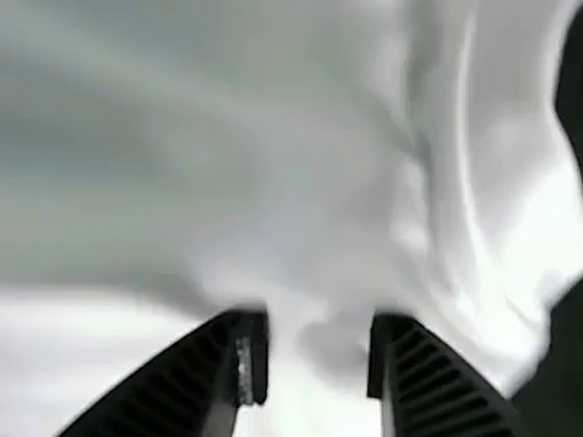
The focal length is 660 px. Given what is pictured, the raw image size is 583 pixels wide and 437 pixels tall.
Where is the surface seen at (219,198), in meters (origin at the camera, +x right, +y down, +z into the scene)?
(-0.015, -0.004, 0.137)

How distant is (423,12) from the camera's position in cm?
12.1

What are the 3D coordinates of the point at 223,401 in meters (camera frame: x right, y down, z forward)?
(-0.012, 0.031, 0.113)

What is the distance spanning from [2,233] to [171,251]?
38 millimetres

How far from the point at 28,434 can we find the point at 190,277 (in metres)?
0.064

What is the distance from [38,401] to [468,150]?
11.3 cm

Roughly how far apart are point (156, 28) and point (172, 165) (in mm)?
28

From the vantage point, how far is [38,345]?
14.9 cm

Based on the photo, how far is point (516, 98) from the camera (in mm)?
127

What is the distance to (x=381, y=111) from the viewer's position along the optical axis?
13.1 cm

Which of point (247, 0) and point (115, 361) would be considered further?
point (115, 361)

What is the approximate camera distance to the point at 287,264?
0.139 m

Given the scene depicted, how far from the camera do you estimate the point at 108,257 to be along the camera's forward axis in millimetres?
140

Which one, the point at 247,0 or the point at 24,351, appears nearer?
the point at 247,0

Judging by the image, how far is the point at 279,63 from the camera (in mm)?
129

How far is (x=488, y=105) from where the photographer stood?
0.127 m

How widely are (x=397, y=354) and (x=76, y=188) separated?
0.075 m

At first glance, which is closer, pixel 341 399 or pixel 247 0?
pixel 247 0

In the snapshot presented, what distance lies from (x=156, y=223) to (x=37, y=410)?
0.192 feet

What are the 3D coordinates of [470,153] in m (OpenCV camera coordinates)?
(0.035, -0.013, 0.128)

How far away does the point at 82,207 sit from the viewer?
139 millimetres
